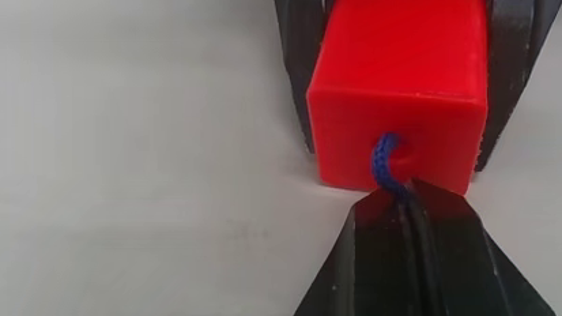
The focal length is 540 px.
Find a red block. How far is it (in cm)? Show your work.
Location: (402, 67)
Endpoints: (311, 84), (486, 90)
Size in the image = sqrt((486 - 311)^2 + (90 - 84)^2) = 175 px
Actual size ≈ 3.0 cm
Distance from the camera = focal length * actual size / size in the image = 540 * 3.0 / 175 = 9.3 cm
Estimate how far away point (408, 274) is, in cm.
6.8
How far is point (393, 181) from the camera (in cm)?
9.6
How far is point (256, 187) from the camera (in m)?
0.11
